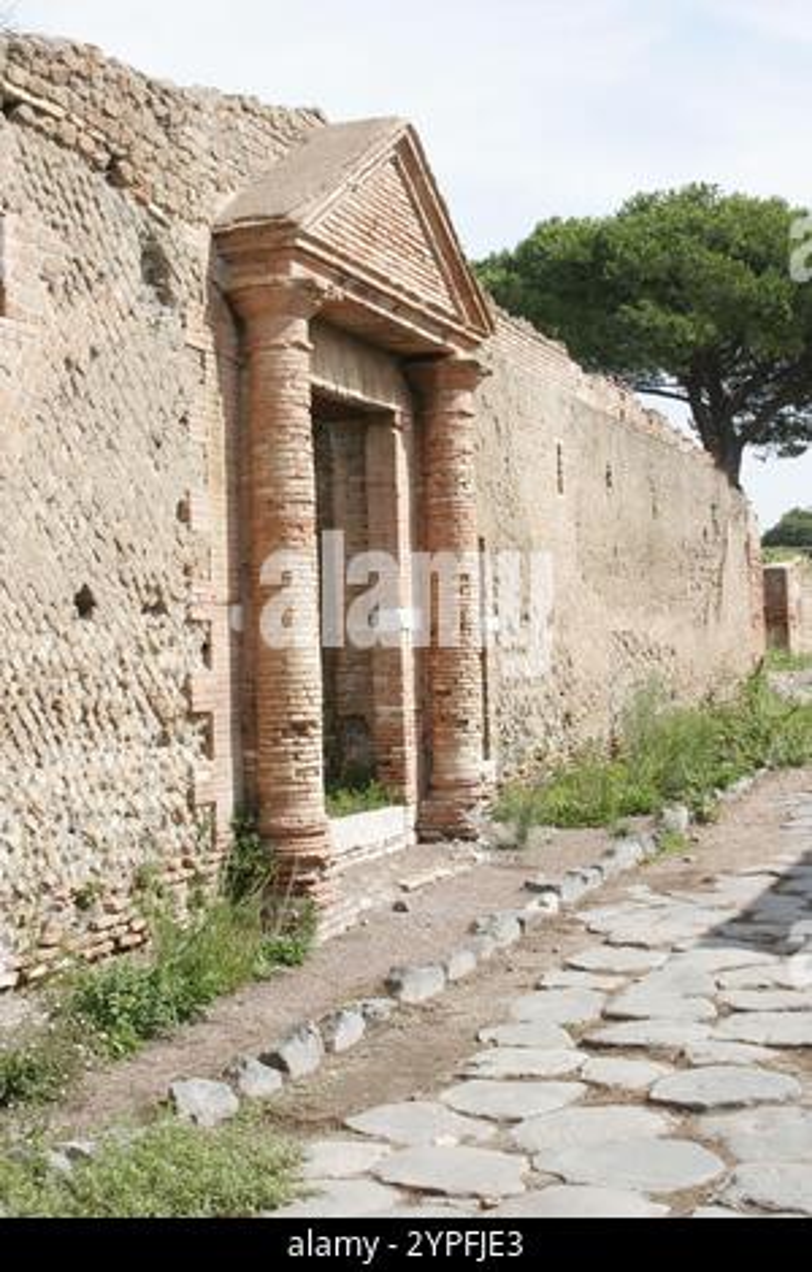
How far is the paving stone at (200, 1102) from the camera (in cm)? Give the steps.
Endpoints: (168, 1100), (239, 1100)
Real size ≈ 21.5 cm
Apparent size = 239 - 168 = 71 px
Focal length ≈ 1500 px
Distance = focal length × real size / apparent size = 1500 × 21.5 / 71 = 454.2 cm
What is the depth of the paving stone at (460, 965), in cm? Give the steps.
Endpoints: (460, 949), (460, 981)
Real size ≈ 14.4 cm
Apparent size = 981 - 949 = 32 px
Distance = focal length × real size / apparent size = 1500 × 14.4 / 32 = 675.0 cm
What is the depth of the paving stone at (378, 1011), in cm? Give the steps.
Endpoints: (362, 1015), (396, 1002)
Real size ≈ 14.1 cm
Apparent size = √((396 - 362)² + (1015 - 1002)²) = 36 px
Distance = focal length × real size / apparent size = 1500 × 14.1 / 36 = 587.5 cm
